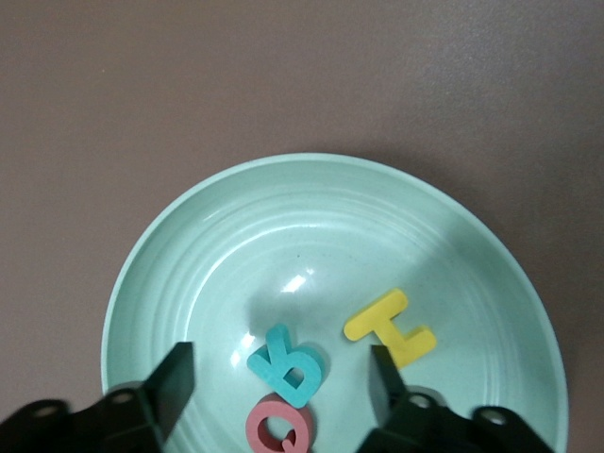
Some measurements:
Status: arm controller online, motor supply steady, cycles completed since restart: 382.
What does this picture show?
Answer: A pale green plate on a brown surface holds a yellow, a teal and a pink letter, with two black gripper jaws at the bottom edge.
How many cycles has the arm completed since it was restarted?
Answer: It has completed 382 cycles since the restart.
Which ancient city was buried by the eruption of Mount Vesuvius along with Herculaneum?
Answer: Pompeii
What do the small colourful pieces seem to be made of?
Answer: Foam or plastic
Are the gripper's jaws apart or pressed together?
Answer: Apart
